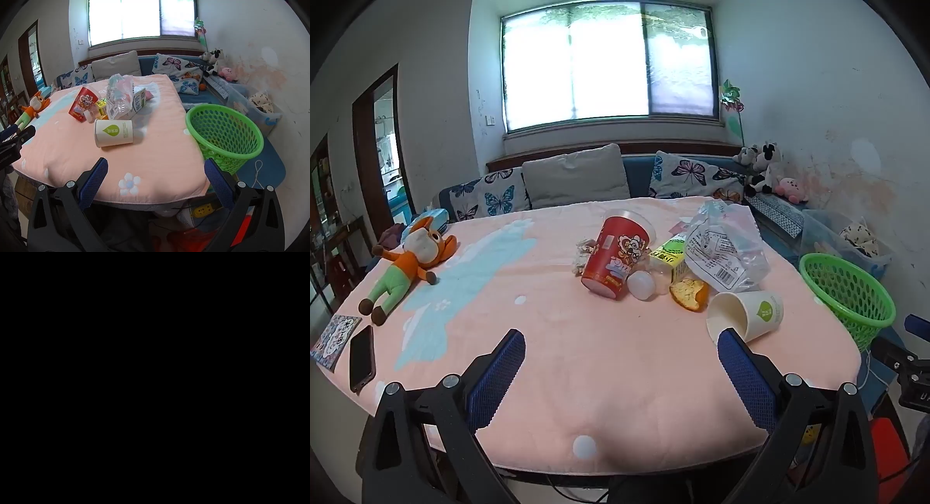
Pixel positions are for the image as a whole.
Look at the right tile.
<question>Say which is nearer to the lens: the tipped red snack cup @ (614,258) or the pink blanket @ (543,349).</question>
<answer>the pink blanket</answer>
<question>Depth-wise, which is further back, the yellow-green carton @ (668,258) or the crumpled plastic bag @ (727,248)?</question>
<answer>the yellow-green carton</answer>
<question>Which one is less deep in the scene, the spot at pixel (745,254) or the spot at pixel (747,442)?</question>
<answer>the spot at pixel (747,442)</answer>
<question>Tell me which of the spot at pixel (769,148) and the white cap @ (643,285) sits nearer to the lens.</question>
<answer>the white cap @ (643,285)</answer>
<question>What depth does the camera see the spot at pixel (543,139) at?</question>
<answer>1842 mm</answer>
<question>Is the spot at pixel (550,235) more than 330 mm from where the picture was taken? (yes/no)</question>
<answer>yes</answer>
